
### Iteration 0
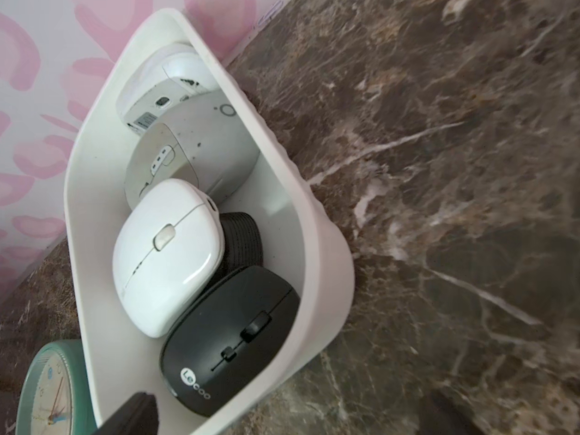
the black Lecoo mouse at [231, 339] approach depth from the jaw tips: 2 inches
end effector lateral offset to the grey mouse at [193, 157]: 2 inches to the left
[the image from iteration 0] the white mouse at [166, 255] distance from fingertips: 4 inches

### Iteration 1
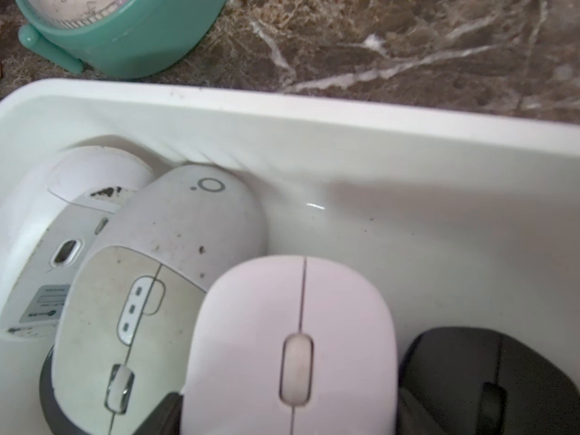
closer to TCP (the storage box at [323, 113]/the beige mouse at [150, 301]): The beige mouse
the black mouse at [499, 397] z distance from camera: 4 inches

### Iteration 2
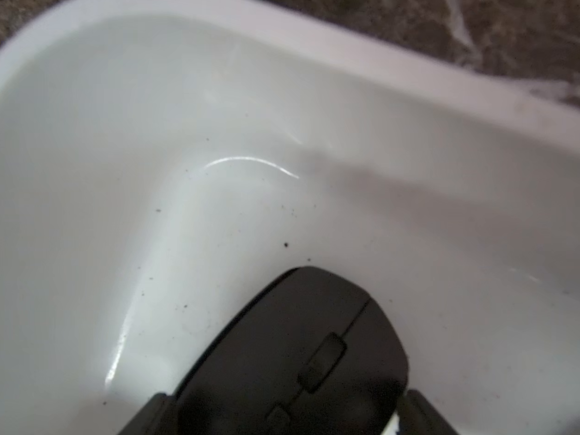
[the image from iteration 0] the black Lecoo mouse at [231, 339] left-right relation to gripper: Left
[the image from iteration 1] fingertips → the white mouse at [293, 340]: 1 inch
